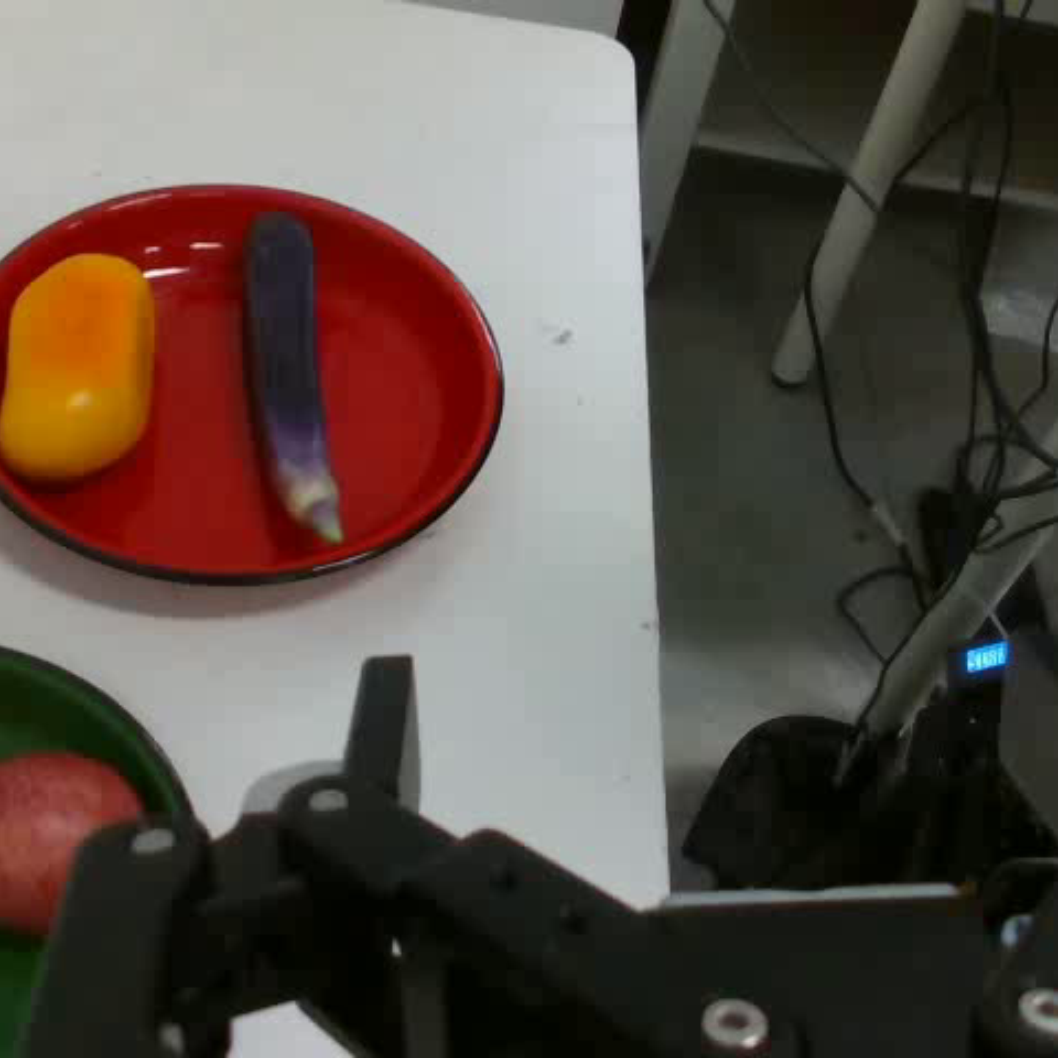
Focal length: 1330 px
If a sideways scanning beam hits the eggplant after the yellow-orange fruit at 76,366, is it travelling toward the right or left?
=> Right.
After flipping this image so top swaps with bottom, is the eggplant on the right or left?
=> Left.
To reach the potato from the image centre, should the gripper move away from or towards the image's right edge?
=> Away from.
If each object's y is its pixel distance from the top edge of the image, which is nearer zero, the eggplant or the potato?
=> The eggplant.
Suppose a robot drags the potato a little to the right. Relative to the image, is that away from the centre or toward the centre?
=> Toward the centre.
